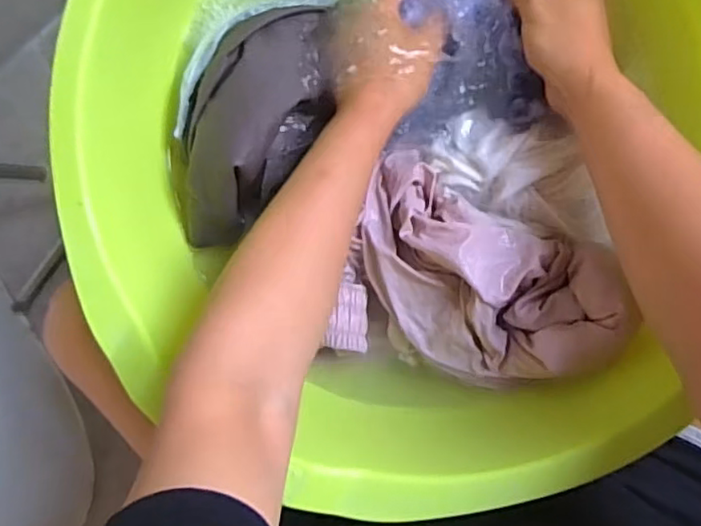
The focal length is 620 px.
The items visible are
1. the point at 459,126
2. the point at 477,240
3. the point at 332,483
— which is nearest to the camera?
the point at 332,483

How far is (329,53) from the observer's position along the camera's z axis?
42.9 centimetres

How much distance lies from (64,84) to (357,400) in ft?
0.93

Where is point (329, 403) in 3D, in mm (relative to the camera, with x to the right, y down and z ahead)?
(-15, 99, 434)

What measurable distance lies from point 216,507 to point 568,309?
10.30 inches

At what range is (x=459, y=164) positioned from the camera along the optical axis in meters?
0.45

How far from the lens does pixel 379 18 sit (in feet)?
1.38

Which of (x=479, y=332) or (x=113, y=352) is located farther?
(x=479, y=332)

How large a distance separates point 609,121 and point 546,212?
0.09 meters

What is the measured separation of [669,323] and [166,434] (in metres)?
0.26

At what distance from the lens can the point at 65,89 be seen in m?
0.38

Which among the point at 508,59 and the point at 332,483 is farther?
the point at 508,59

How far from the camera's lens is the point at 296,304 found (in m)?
0.34

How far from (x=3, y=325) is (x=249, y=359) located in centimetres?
72.6

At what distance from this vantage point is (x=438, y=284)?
16.90 inches

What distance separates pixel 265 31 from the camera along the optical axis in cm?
42.4

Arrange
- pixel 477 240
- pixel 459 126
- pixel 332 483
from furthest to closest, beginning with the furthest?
1. pixel 459 126
2. pixel 477 240
3. pixel 332 483

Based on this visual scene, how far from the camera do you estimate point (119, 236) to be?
1.309 feet

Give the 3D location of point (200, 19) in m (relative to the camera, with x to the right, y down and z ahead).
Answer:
(-0.110, -0.177, 0.450)

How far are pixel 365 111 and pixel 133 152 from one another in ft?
0.54

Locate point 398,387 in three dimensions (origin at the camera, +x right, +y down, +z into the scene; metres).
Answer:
(0.036, 0.093, 0.459)

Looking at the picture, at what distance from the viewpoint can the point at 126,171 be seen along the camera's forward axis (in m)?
0.42

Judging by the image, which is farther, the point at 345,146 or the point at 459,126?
the point at 459,126
